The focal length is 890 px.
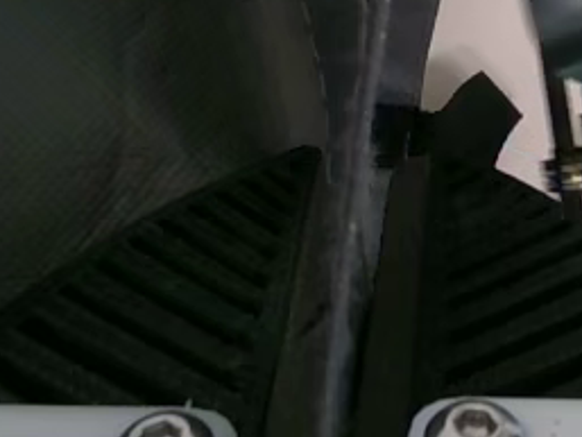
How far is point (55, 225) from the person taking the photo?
8.73 inches

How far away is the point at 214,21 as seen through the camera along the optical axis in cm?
23.0

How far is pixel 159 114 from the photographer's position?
0.754ft

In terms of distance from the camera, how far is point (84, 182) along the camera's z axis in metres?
0.224
